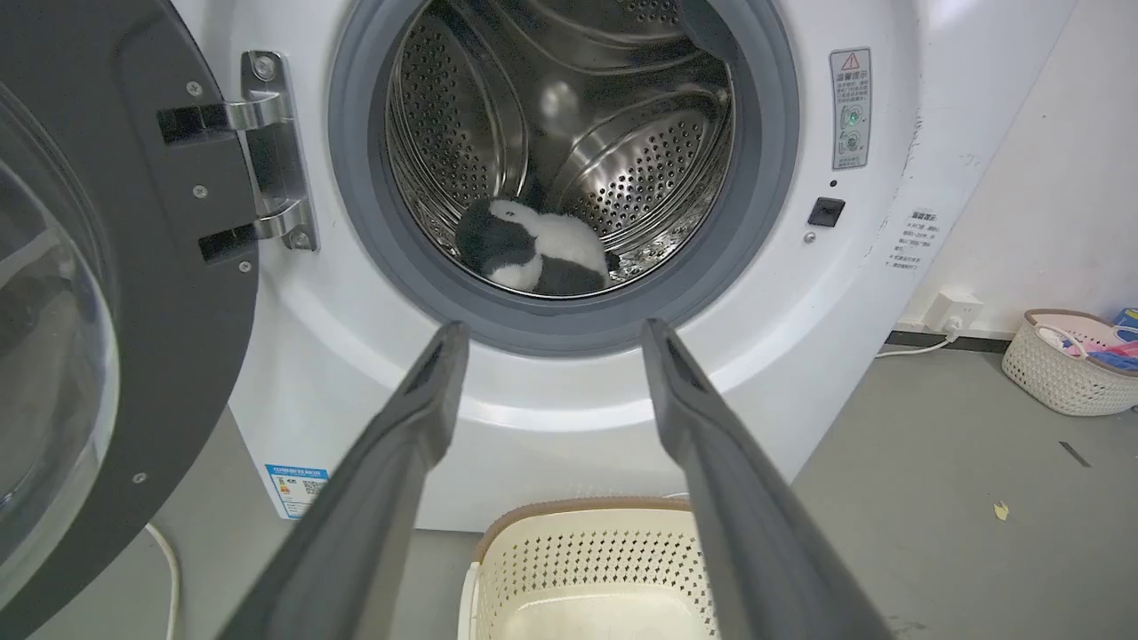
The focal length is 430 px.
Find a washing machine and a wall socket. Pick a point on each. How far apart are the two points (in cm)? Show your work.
Washing machine: pixel (259, 143), depth: about 30.0 cm
Wall socket: pixel (954, 305), depth: about 97.3 cm
Gap in the image plane: about 113.2 cm
Depth gap = 97.3 - 30.0 = 67.3 cm
Distance = sqrt(gap in the image plane^2 + depth gap^2) = sqrt(113.2^2 + 67.3^2) = 131.7 cm
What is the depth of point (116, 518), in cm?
27.6
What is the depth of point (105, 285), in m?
0.227
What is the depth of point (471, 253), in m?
0.502
